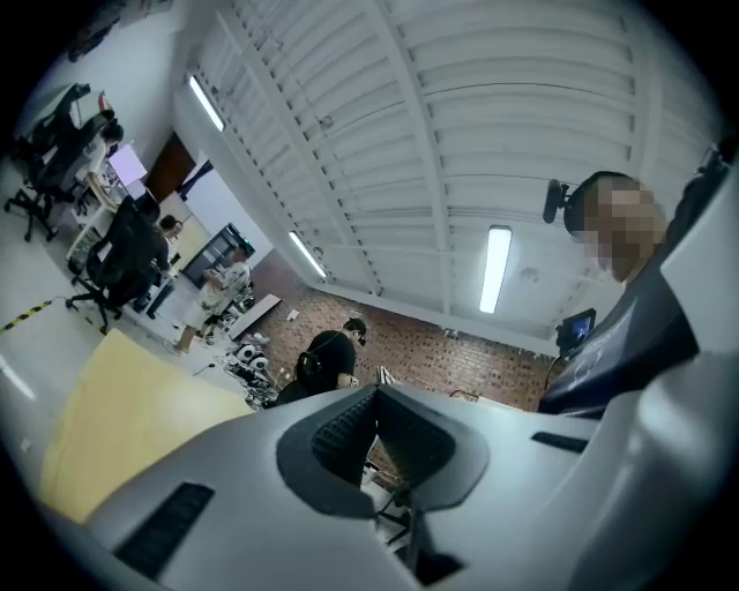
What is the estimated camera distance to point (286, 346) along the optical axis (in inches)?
140.87

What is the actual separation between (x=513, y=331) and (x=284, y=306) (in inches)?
202.64

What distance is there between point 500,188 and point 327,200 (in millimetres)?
2064

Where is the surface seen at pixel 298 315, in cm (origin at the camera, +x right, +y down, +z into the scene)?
(-184.3, 45.2, 412.0)

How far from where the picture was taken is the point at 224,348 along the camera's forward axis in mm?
2834

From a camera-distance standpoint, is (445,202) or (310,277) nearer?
(445,202)

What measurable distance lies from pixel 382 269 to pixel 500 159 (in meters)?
2.391

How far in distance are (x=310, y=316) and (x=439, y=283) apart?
9.570ft

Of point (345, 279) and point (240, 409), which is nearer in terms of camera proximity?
point (240, 409)

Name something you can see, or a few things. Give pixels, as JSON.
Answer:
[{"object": "table", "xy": [121, 433]}]

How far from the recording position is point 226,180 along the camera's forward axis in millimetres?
2575

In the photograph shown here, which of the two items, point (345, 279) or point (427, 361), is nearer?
point (427, 361)

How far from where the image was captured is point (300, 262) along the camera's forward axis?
419.6cm

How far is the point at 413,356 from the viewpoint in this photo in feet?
8.409

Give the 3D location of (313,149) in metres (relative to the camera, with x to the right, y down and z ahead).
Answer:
(-0.748, -1.876, 1.747)

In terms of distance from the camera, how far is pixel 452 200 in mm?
1546

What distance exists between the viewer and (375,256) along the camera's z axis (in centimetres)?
294.9

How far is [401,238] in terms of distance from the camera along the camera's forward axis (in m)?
2.323
